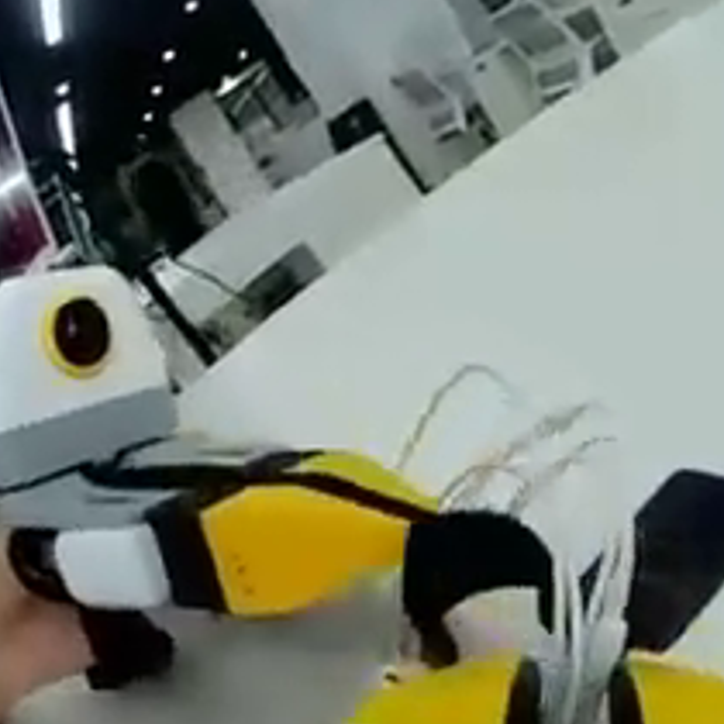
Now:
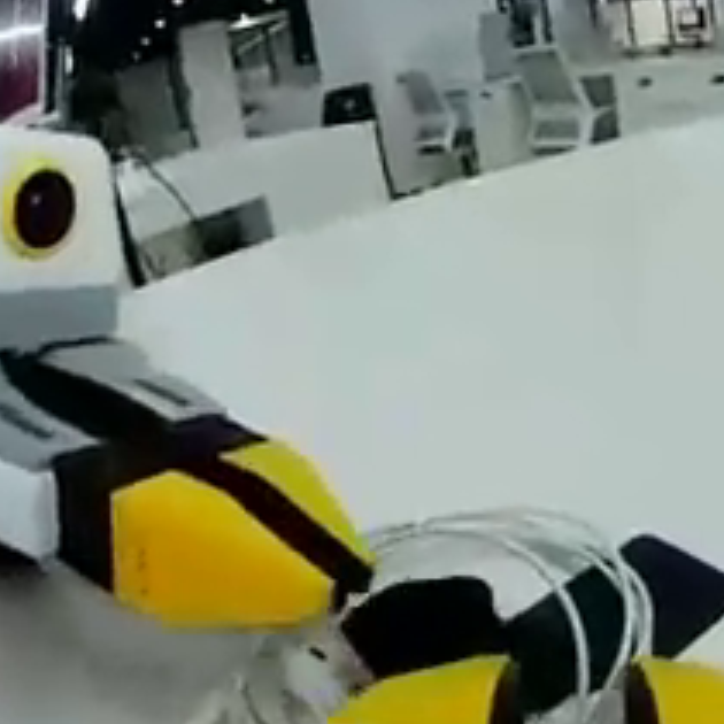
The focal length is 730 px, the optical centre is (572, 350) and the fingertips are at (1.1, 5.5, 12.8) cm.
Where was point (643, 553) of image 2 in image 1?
[680, 490]
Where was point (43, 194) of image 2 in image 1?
[77, 322]
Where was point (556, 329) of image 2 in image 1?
[579, 281]
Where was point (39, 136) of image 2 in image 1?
[56, 275]
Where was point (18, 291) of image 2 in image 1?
[82, 408]
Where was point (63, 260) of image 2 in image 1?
[115, 371]
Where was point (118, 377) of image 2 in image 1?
[187, 455]
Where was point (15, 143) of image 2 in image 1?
[36, 288]
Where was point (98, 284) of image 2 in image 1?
[153, 386]
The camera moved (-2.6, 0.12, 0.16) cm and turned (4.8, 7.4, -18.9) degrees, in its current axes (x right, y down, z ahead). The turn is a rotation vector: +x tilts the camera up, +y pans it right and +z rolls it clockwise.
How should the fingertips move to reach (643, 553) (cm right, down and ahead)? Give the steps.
In image 1: (680, 490)
Lens distortion: small
With the camera's turn undone = (680, 490) rotated by (-4.8, -7.4, 18.9) degrees = (526, 565)
Disparity in x = 526 − 643 = -117 px
Pixels from centre = 526 − 572 = -46 px
Depth = (focal length × move right − pixels from centre × move ahead) ÷ disparity = (730 × (-2.6) − (-46) × 0.16) ÷ (-117) = (-1898 − (-7.36)) ÷ (-117) = -1890.64 ÷ (-117) = 16.2 cm
Right of the camera = (x − centre x) × depth ÷ focal length = (643 − 572) × 16.2 ÷ 730 = 1.6 cm
Down from the camera = (y − centre y) × depth ÷ focal length = (553 − 350) × 16.2 ÷ 730 = 4.5 cm
Offset = (right, down, depth) − fingertips = (1.6, 4.5, 16.2) − (1.1, 5.5, 12.8) = (0.5, -1.0, 3.4) cm
Would closing now pinch that exact spot? no
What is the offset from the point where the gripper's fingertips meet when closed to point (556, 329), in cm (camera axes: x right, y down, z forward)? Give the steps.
In image 1: (579, 281)
Lens distortion: small
With the camera's turn undone = (579, 281) rotated by (-4.8, -7.4, 18.9) degrees = (498, 332)
Disparity in x = 498 − 556 = -58 px
Pixels from centre = 498 − 572 = -74 px
Depth = (focal length × move right − pixels from centre × move ahead) ÷ disparity = (730 × (-2.6) − (-74) × 0.16) ÷ (-58) = (-1898 − (-11.84)) ÷ (-58) = -1886.16 ÷ (-58) = 32.5 cm
Right of the camera = (x − centre x) × depth ÷ focal length = (556 − 572) × 32.5 ÷ 730 = -0.7 cm
Down from the camera = (y − centre y) × depth ÷ focal length = (329 − 350) × 32.5 ÷ 730 = -0.9 cm
Offset = (right, down, depth) − fingertips = (-0.7, -0.9, 32.5) − (1.1, 5.5, 12.8) = (-1.8, -6.4, 19.7) cm
Would closing now pinch that exact spot? no
